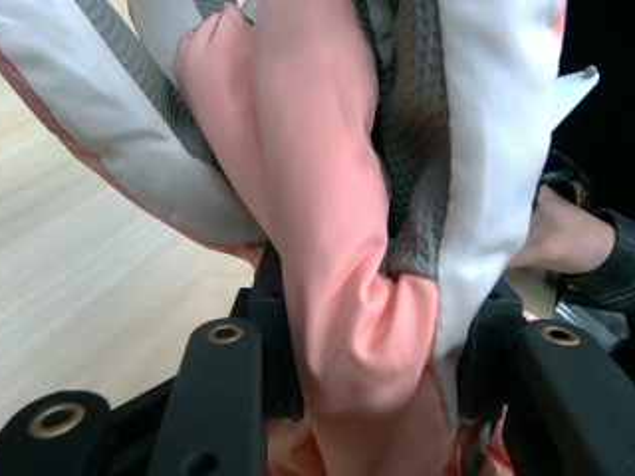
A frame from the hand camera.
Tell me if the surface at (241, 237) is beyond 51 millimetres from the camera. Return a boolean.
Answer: True
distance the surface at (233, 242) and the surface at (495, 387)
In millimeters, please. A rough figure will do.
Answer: 61 millimetres
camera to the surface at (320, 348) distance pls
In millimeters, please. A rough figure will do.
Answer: 73 millimetres
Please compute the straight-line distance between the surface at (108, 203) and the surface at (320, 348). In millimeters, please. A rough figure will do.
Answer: 238 millimetres
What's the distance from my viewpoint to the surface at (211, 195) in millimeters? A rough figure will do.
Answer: 89 millimetres
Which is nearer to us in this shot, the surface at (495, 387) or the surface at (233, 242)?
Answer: The surface at (495, 387)
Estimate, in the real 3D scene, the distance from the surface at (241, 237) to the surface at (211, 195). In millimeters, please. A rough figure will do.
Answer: 12 millimetres
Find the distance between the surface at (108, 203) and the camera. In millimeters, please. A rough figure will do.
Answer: 268 millimetres
